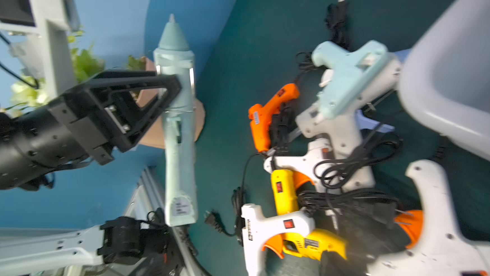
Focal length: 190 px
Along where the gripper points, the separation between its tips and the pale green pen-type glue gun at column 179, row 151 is 4.5 inches.
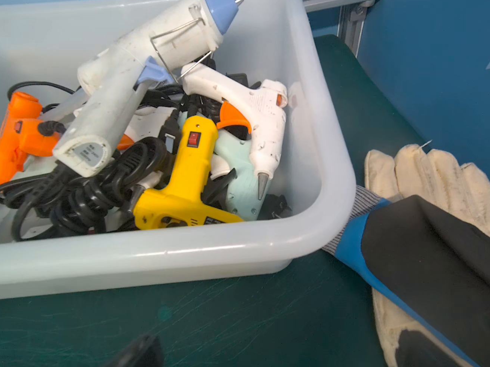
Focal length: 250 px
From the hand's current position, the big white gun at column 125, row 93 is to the left.
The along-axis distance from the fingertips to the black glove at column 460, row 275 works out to 4.0 inches.
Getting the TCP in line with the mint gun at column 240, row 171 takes 1.6 inches left and 0.4 inches up.
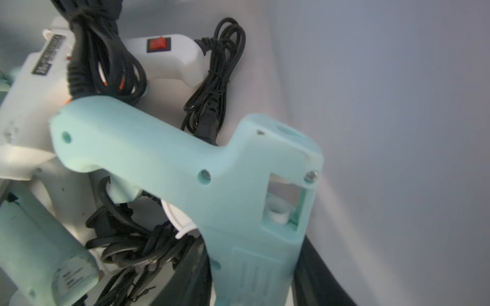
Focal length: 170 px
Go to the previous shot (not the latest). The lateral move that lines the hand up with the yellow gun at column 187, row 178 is 3.2 inches left.
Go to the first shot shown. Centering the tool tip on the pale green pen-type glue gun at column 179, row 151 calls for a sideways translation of 2.6 inches left.
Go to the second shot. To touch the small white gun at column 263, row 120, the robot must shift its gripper 0.6 inches left, 2.1 inches up and 7.7 inches forward.
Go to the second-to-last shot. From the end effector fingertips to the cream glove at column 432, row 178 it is 10.5 inches.
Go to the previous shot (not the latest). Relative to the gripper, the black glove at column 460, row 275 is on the right.
